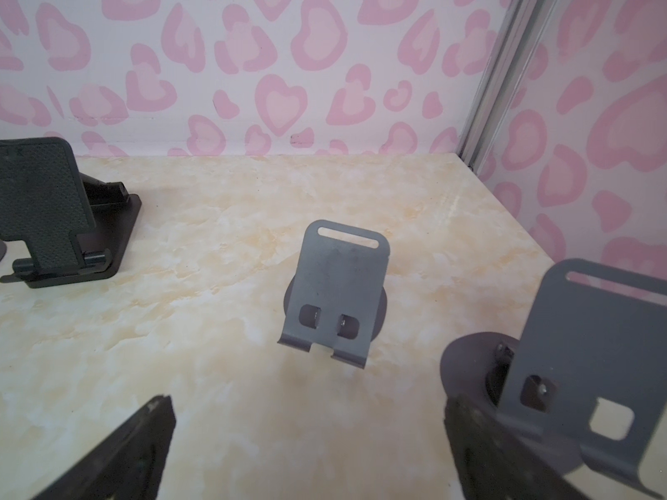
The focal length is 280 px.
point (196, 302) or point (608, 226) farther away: point (608, 226)
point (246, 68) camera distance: 36.0 cm
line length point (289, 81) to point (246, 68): 5.9 cm
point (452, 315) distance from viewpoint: 23.4 cm
